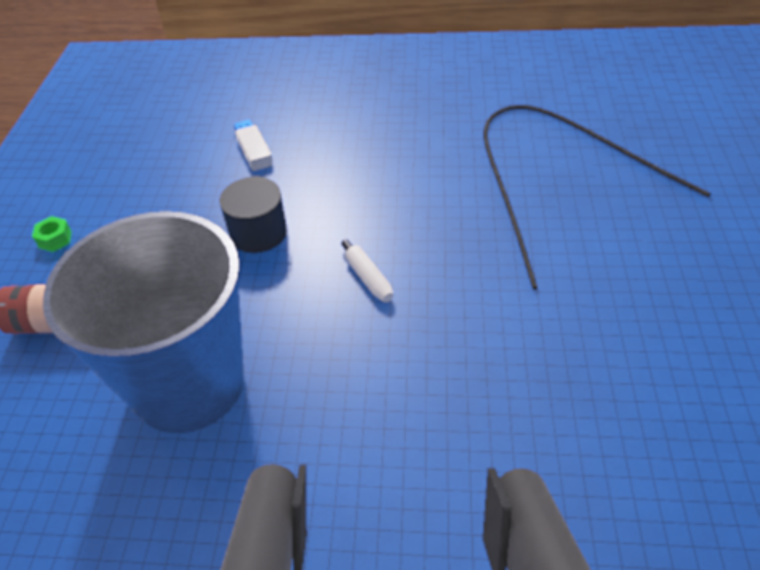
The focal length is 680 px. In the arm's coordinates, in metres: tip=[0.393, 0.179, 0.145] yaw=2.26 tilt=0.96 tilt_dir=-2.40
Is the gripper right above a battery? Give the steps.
Battery: pixel (20, 309)
Where the gripper would land, going straight down: below the image
Error right in the image ≈ -0.194 m
Error up in the image ≈ 0.160 m
Image right, in the arm's axes = (cos(yaw), sin(yaw)) = (cos(2.26), sin(2.26)) = (-0.636, 0.772)
Image up, in the arm's axes = (-sin(yaw), cos(yaw)) = (-0.772, -0.636)
Move = error right × image right + error up × image up = -0.194 × (-0.636, 0.772) + 0.160 × (-0.772, -0.636) = (0.000, -0.252) m
New position = tip + move = (0.393, 0.179) + (0.000, -0.252) = (0.393, -0.073) m
Distance to move = √(0.000² + (-0.252)²) = 0.252 m
Lined up (within 0.02 m)? 0.252 ≥ 0.02, so no
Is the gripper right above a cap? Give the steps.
Cap: pixel (253, 214)
Where the gripper would land, going straight down: below the image
Error right in the image ≈ -0.076 m
Error up in the image ≈ 0.221 m
Image right, in the arm's axes = (cos(yaw), sin(yaw)) = (cos(2.26), sin(2.26)) = (-0.636, 0.772)
Image up, in the arm's axes = (-sin(yaw), cos(yaw)) = (-0.772, -0.636)
Move = error right × image right + error up × image up = -0.076 × (-0.636, 0.772) + 0.221 × (-0.772, -0.636) = (-0.122, -0.199) m
New position = tip + move = (0.393, 0.179) + (-0.122, -0.199) = (0.271, -0.020) m
Distance to move = √((-0.122)² + (-0.199)²) = 0.233 m
Lined up (within 0.02 m)? 0.233 ≥ 0.02, so no
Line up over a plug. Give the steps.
Plug: pixel (367, 271)
Where the gripper would land, going straight down: below the image
Error right in the image ≈ -0.012 m
Error up in the image ≈ 0.191 m
Image right, in the arm's axes = (cos(yaw), sin(yaw)) = (cos(2.26), sin(2.26)) = (-0.636, 0.772)
Image up, in the arm's axes = (-sin(yaw), cos(yaw)) = (-0.772, -0.636)
Move = error right × image right + error up × image up = -0.012 × (-0.636, 0.772) + 0.191 × (-0.772, -0.636) = (-0.140, -0.131) m
New position = tip + move = (0.393, 0.179) + (-0.140, -0.131) = (0.253, 0.048) m
Distance to move = √((-0.140)² + (-0.131)²) = 0.192 m
Lined up before the move (within 0.02 m)? 0.192 ≥ 0.02, so no
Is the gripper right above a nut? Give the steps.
Nut: pixel (52, 234)
Where the gripper would land, going straight down: below the image
Error right in the image ≈ -0.203 m
Error up in the image ≈ 0.231 m
Image right, in the arm's axes = (cos(yaw), sin(yaw)) = (cos(2.26), sin(2.26)) = (-0.636, 0.772)
Image up, in the arm's axes = (-sin(yaw), cos(yaw)) = (-0.772, -0.636)
Move = error right × image right + error up × image up = -0.203 × (-0.636, 0.772) + 0.231 × (-0.772, -0.636) = (-0.049, -0.304) m
New position = tip + move = (0.393, 0.179) + (-0.049, -0.304) = (0.344, -0.125) m
Distance to move = √((-0.049)² + (-0.304)²) = 0.308 m
Lined up (within 0.02 m)? 0.308 ≥ 0.02, so no
